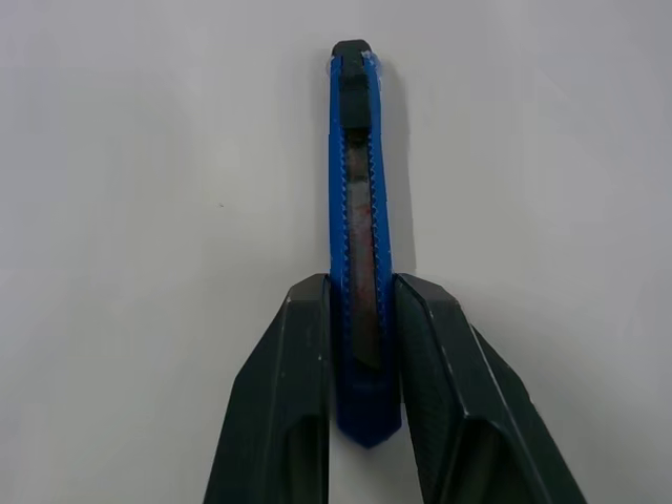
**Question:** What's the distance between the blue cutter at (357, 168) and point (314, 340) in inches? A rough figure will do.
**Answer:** 2 in

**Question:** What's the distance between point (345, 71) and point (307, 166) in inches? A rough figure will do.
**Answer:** 1 in

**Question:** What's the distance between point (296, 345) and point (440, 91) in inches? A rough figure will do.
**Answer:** 4 in

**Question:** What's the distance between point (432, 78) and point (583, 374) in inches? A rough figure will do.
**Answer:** 4 in

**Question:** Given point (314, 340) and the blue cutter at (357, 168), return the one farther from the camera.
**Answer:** The blue cutter at (357, 168)

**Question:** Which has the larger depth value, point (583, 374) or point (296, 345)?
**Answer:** Point (583, 374)

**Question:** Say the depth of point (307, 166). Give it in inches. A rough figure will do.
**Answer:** 5 in

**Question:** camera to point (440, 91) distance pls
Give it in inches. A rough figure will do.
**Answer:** 5 in

